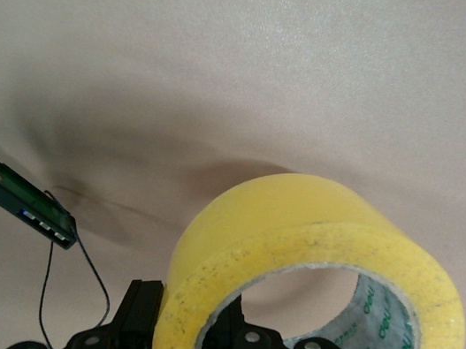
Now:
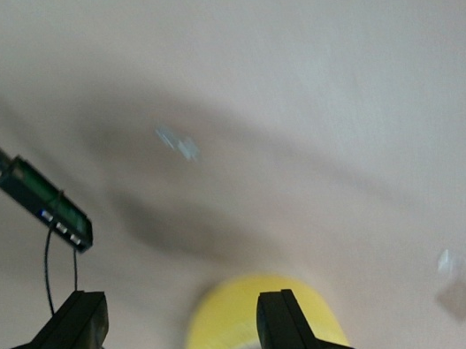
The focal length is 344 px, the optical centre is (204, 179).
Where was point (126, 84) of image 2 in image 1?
out of view
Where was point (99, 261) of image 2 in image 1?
[74, 163]
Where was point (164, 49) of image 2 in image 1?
out of view
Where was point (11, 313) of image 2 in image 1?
out of view
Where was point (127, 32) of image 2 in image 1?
out of view
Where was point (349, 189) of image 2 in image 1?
[366, 18]
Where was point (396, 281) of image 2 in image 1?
[439, 136]
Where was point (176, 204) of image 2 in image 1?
[153, 74]
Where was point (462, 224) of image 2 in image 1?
out of view
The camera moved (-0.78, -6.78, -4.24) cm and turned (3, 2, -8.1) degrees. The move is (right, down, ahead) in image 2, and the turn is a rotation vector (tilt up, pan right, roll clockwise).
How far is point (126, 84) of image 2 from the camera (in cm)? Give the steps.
Match in image 1: out of view, so can't triangulate
Depth by eye ~ 21.1 cm
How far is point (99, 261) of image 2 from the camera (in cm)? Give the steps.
Match in image 1: (74, 163)
Lens distortion: small
Corrected for the turn = (74, 163) rotated by (-3, -2, 8.1) degrees = (63, 162)
Parallax in y = 162 - 261 = -99 px
Pixels from centre = 162 - 179 = -17 px
Depth = (focal length * move down - pixels from centre * move ahead) / parallax = (344 * (-6.78) - (-17) * (-4.24)) / (-99) = (-2332.32 - 72.08) / (-99) = -2404.4 / (-99) = 24.3 cm
